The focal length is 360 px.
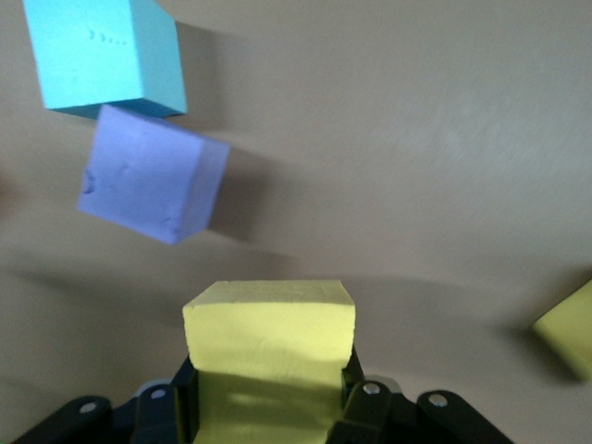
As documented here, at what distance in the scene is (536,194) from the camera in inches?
8.95

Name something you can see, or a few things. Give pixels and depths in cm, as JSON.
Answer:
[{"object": "yellow block", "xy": [269, 344], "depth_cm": 12.5}]

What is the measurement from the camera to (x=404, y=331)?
0.251m

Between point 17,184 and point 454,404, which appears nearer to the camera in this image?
point 454,404

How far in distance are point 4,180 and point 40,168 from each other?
32 mm

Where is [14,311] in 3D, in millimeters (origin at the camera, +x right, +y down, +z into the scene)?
(-227, 70, 284)

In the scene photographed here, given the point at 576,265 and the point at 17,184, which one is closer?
the point at 576,265

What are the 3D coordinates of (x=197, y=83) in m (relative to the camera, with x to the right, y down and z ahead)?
(-0.068, -0.094, 0.240)

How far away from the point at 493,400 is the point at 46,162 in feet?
1.202

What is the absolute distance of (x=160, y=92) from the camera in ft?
0.686

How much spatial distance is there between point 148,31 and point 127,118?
5.2 centimetres

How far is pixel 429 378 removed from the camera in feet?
0.835

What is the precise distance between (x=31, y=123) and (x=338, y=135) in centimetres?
22.1

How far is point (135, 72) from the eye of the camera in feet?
0.609

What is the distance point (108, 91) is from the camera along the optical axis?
0.189 m

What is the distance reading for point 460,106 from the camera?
0.735 feet

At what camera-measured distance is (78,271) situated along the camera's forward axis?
0.892ft
